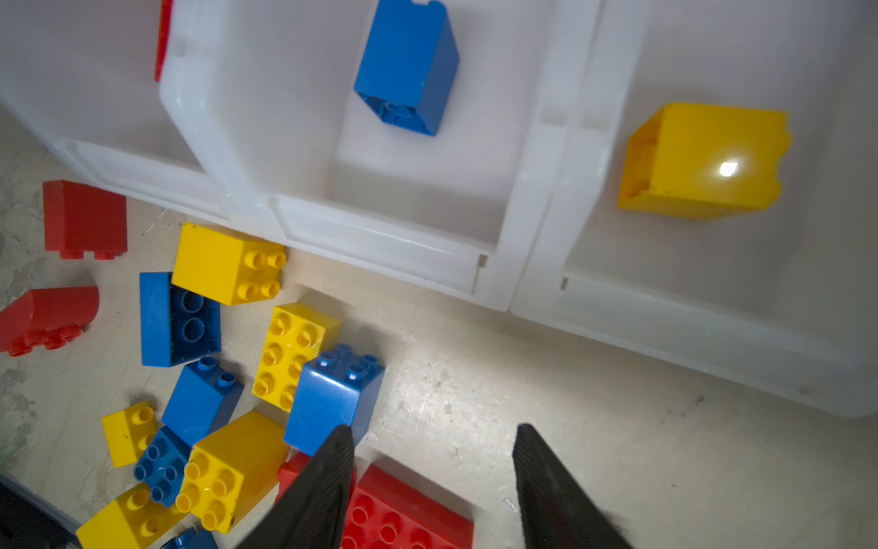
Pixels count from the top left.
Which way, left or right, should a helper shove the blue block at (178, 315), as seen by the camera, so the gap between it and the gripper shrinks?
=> Right.
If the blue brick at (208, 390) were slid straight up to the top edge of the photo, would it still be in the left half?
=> Yes.
